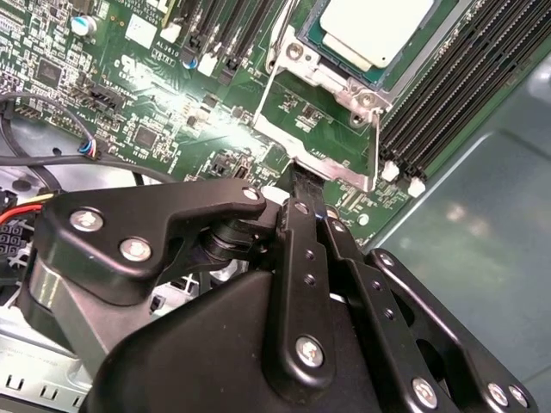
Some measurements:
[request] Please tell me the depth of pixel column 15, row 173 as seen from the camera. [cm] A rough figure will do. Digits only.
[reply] 23
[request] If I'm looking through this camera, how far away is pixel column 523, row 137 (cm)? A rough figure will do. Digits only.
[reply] 17
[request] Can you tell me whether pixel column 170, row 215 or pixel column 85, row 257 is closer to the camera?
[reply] pixel column 85, row 257
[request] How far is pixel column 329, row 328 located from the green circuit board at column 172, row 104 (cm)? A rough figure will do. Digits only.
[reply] 16
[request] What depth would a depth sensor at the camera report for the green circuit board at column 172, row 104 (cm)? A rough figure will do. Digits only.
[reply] 19
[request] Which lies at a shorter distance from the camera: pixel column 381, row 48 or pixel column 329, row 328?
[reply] pixel column 329, row 328
